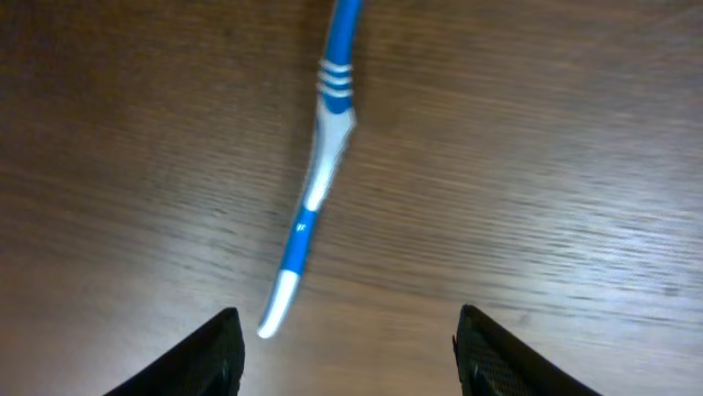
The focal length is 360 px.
What distance is point (643,164) from the camera at? Roughly is fine.
121 millimeters.

Estimate how far from the lens point (88,299) is. Roughly is fine.
177 millimeters.

Point (606,211) — depth? Roughly is fine.
131 millimeters.

What's the depth of point (249,162) in this frame? Roughly is fine.
131 millimeters.

